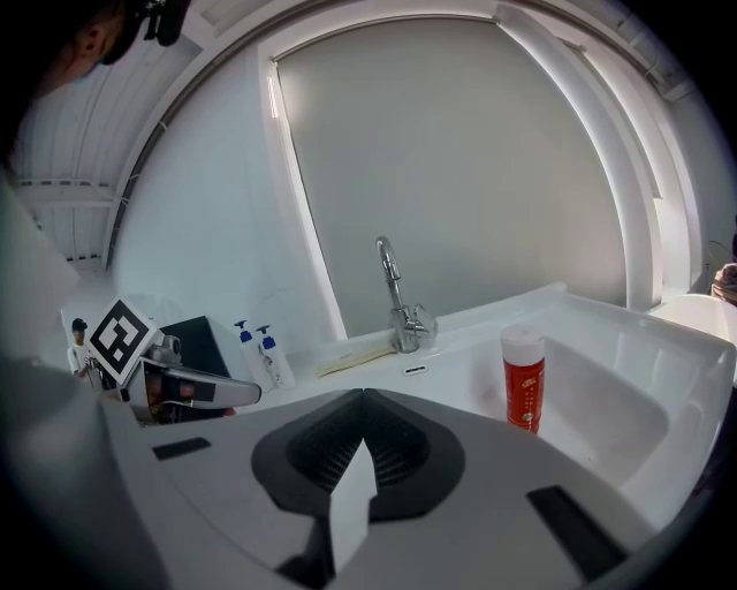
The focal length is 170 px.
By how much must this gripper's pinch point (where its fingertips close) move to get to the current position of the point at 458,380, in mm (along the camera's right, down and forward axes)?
(201, 123, 222)

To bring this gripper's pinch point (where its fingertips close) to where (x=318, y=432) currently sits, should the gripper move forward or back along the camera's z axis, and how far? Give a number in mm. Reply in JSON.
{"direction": "back", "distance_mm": 42}

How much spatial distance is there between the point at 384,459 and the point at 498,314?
442mm

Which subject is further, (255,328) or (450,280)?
(450,280)

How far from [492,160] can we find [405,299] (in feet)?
1.935

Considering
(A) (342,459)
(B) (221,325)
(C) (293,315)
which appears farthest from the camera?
(B) (221,325)

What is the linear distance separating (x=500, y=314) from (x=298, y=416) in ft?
1.564

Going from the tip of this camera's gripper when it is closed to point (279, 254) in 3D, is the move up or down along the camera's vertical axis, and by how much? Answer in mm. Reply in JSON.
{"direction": "up", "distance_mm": 183}

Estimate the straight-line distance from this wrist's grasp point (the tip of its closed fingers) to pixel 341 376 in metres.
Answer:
0.309

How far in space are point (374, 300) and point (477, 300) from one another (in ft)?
1.147

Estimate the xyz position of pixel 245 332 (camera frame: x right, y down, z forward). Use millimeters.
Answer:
(-318, 88, 396)

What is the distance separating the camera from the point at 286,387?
38.4 centimetres

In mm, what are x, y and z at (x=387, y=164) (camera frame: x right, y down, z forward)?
(66, -457, 505)

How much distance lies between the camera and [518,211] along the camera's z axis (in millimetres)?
454

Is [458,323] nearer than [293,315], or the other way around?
[458,323]

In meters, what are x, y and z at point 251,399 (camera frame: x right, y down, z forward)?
(-0.126, 0.109, 0.152)

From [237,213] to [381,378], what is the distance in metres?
0.665

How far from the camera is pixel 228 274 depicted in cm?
51.8

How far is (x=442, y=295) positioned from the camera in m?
0.547

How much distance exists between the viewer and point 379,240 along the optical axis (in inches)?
10.29

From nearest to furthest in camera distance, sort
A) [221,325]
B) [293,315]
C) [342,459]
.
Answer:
1. [342,459]
2. [293,315]
3. [221,325]

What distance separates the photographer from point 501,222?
1.557ft

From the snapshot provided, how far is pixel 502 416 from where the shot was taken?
0.251 metres

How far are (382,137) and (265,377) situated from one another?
84.5cm

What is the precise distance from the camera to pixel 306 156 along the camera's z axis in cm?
54.6

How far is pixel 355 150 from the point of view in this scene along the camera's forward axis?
51.2 centimetres
